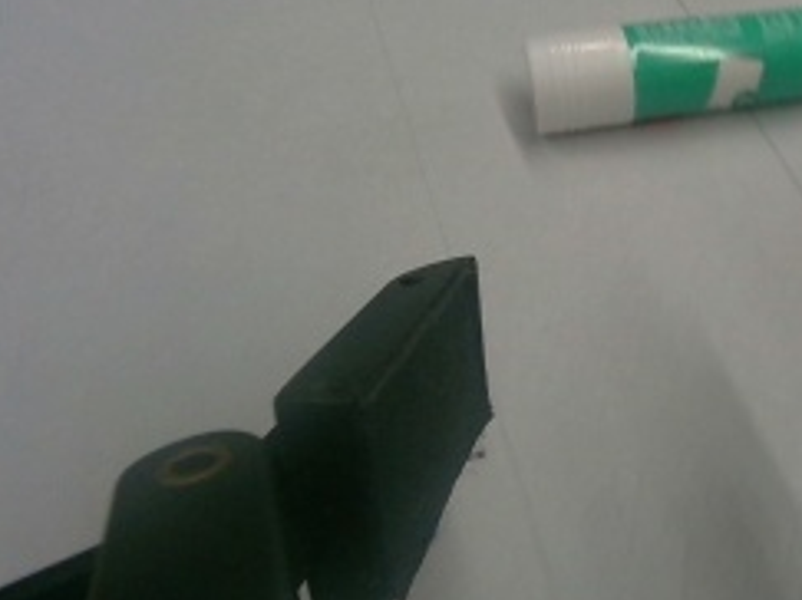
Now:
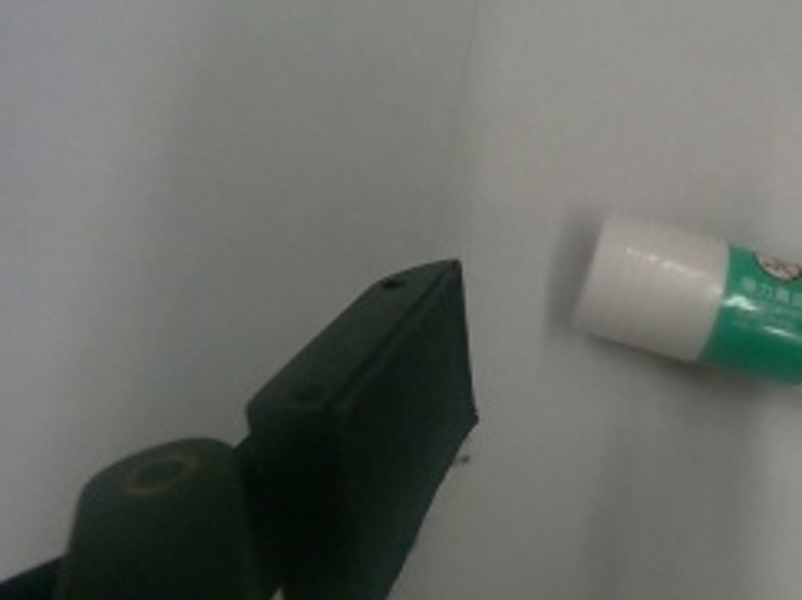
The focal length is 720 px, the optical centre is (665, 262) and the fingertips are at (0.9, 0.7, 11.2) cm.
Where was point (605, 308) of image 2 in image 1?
[555, 104]
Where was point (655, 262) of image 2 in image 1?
[573, 49]
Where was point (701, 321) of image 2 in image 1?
[625, 79]
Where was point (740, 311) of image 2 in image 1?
[646, 52]
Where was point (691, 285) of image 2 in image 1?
[606, 53]
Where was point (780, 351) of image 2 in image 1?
[687, 71]
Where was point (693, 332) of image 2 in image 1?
[623, 93]
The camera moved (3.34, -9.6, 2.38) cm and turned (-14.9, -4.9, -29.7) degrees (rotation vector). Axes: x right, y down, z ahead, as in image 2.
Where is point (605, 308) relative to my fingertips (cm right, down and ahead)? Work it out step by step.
In image 1: (555, 104)
Lens distortion: small
With the camera's turn undone = (555, 104) rotated by (14.9, 4.9, 29.7) degrees = (759, -122)
Disparity in y = -122 − 308 = -430 px
Pixels from centre = -122 − 262 = -384 px
Depth = (focal length × move down − pixels from centre × move ahead) ÷ disparity = (720 × (-9.6) − (-384) × 2.38) ÷ (-430) = (-6912 − (-913.92)) ÷ (-430) = -5998.08 ÷ (-430) = 13.9 cm
Right of the camera = (x − centre x) × depth ÷ focal length = (605 − 665) × 13.9 ÷ 720 = -1.2 cm
Down from the camera = (y − centre y) × depth ÷ focal length = (308 − 262) × 13.9 ÷ 720 = 0.9 cm
Offset = (right, down, depth) − fingertips = (-1.2, 0.9, 13.9) − (0.9, 0.7, 11.2) = (-2.1, 0.2, 2.7) cm
Between the fingers? no
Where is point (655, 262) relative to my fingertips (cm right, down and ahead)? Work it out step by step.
In image 1: (573, 49)
Lens distortion: small
With the camera's turn undone = (573, 49) rotated by (14.9, 4.9, 29.7) degrees = (809, -173)
Disparity in y = -173 − 262 = -435 px
Pixels from centre = -173 − 262 = -435 px
Depth = (focal length × move down − pixels from centre × move ahead) ÷ disparity = (720 × (-9.6) − (-435) × 2.38) ÷ (-435) = (-6912 − (-1035.3)) ÷ (-435) = -5876.7 ÷ (-435) = 13.5 cm
Right of the camera = (x − centre x) × depth ÷ focal length = (655 − 665) × 13.5 ÷ 720 = -0.2 cm
Down from the camera = (y − centre y) × depth ÷ focal length = (262 − 262) × 13.5 ÷ 720 = 0.0 cm
Offset = (right, down, depth) − fingertips = (-0.2, 0.0, 13.5) − (0.9, 0.7, 11.2) = (-1.1, -0.7, 2.3) cm
Between the fingers? no
